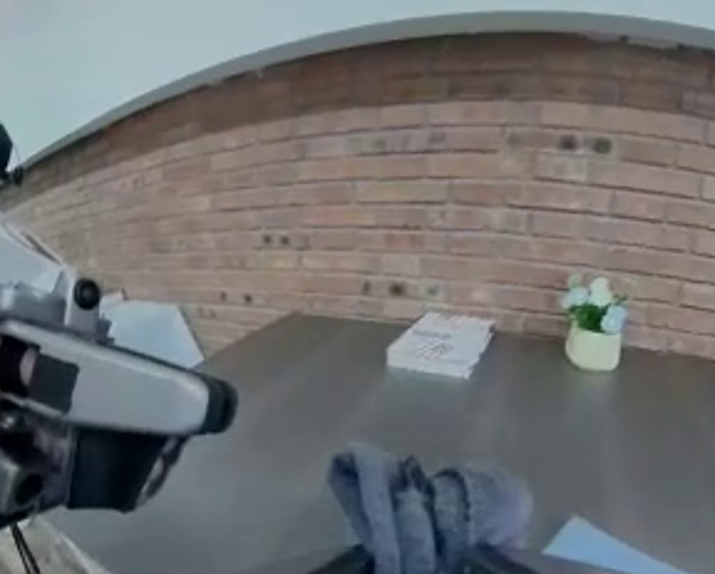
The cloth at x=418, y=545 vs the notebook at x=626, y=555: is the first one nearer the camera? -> Yes
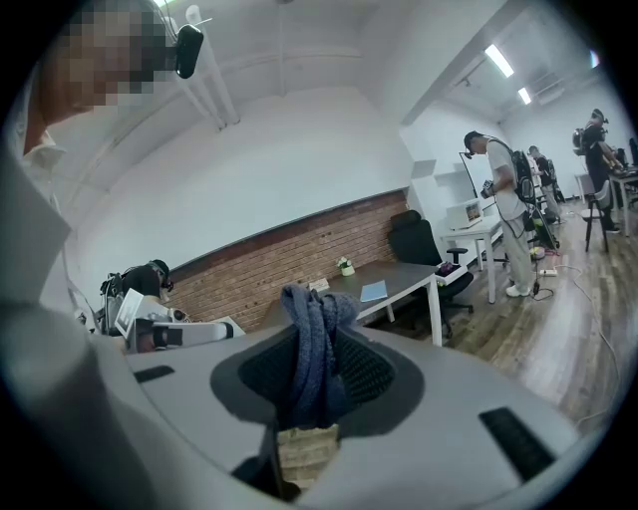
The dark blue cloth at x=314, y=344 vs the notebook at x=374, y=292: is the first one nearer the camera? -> Yes
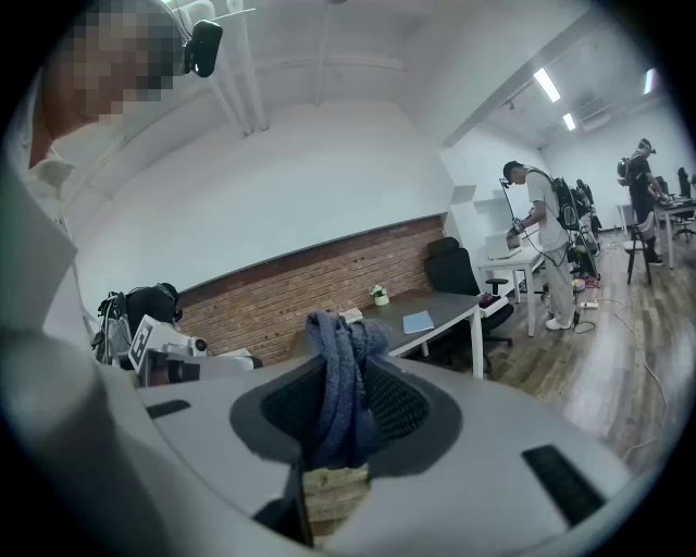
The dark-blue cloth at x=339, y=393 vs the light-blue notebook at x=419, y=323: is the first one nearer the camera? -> Yes
